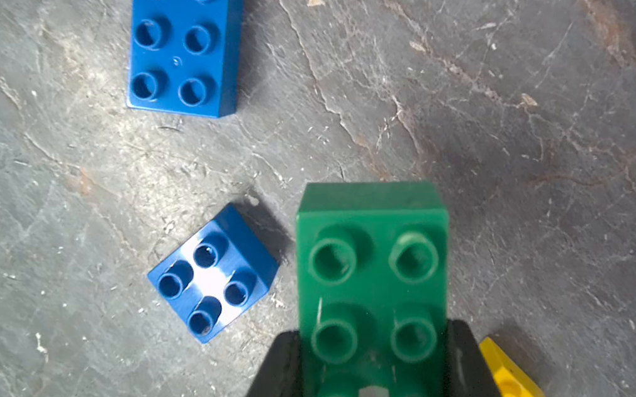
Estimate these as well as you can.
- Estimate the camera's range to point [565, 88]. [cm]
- 15.0 centimetres
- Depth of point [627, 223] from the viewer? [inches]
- 6.3 inches
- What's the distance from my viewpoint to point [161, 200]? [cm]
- 17.7 centimetres
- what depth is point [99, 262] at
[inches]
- 7.3 inches
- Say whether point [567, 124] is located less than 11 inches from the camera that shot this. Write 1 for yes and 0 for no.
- 1
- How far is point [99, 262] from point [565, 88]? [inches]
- 7.7 inches
